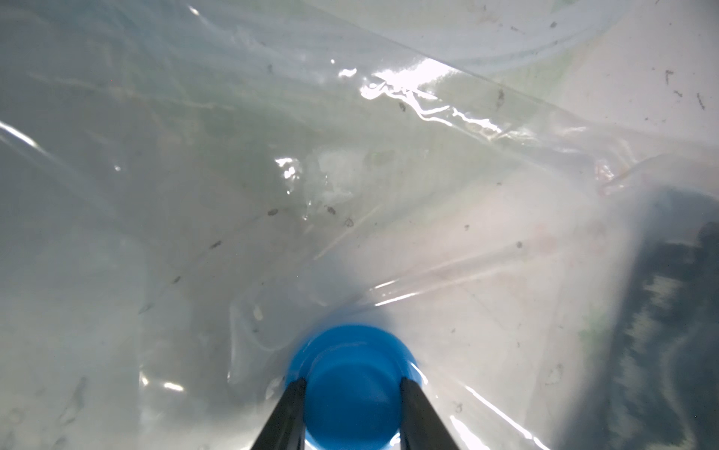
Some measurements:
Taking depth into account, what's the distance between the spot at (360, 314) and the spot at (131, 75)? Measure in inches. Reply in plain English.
The actual distance between the spot at (360, 314) and the spot at (131, 75) is close to 4 in.

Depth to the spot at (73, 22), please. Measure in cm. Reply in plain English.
The camera is separated from the spot at (73, 22) by 7 cm.

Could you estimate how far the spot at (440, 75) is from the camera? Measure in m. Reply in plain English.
In this image, the depth of the spot at (440, 75) is roughly 0.10 m.

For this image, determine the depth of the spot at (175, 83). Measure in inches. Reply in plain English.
The spot at (175, 83) lies at roughly 3 in from the camera.

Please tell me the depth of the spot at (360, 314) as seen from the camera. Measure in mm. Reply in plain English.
Seen from the camera, the spot at (360, 314) lies at a depth of 103 mm.

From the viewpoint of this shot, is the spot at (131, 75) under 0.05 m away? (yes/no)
no

